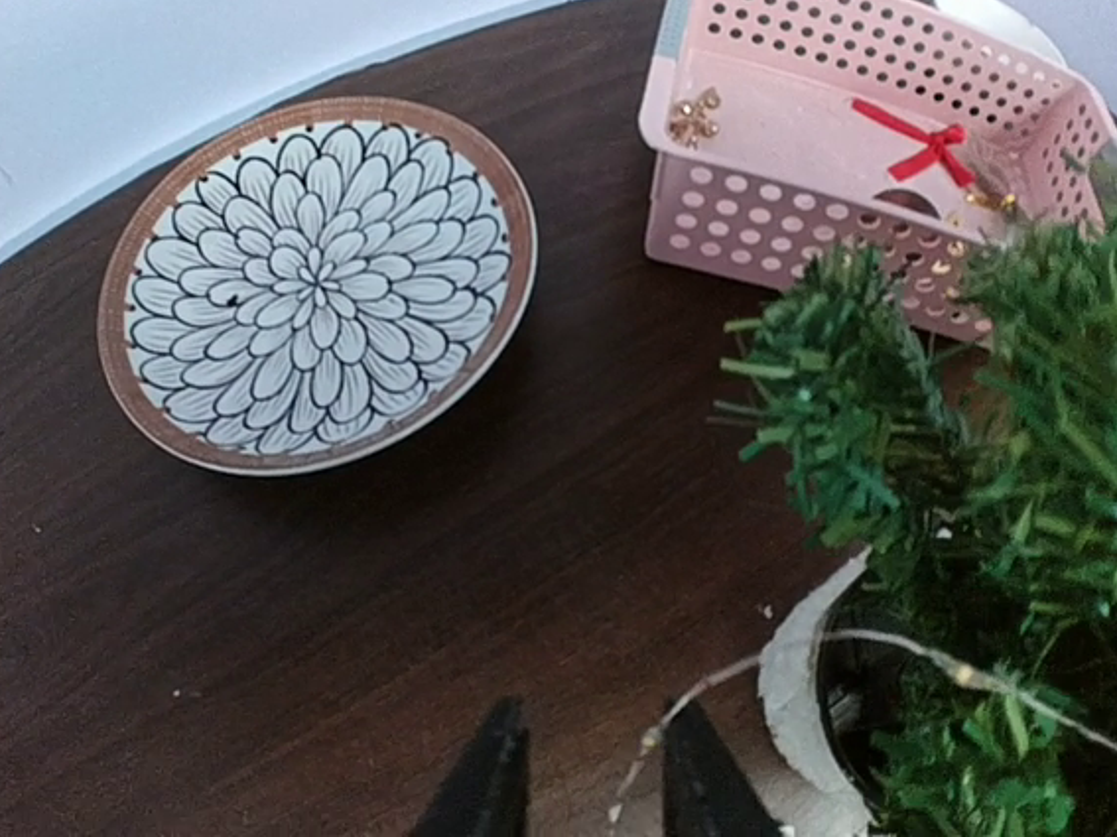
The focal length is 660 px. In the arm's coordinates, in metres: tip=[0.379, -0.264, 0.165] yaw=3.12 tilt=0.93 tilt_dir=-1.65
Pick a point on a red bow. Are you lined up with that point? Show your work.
Red bow: at (934, 140)
Spot straight below the gripper: (563, 724)
Offset right in the image ≈ 0.239 m
Offset up in the image ≈ 0.335 m
Image right, in the arm's axes = (cos(yaw), sin(yaw)) = (cos(3.12), sin(3.12)) = (-1.000, 0.022)
Image up, in the arm's axes = (-sin(yaw), cos(yaw)) = (-0.022, -1.000)
Move = offset right * image right + offset up * image up = 0.239 * (-1.000, 0.022) + 0.335 * (-0.022, -1.000) = (-0.246, -0.330) m
Goal = tip + move = (0.379, -0.264) + (-0.246, -0.330) = (0.133, -0.594) m
Length of the move = sqrt((-0.246)^2 + (-0.330)^2) = 0.412 m
Lined up (within 0.02 m)? 0.412 >= 0.02, so no
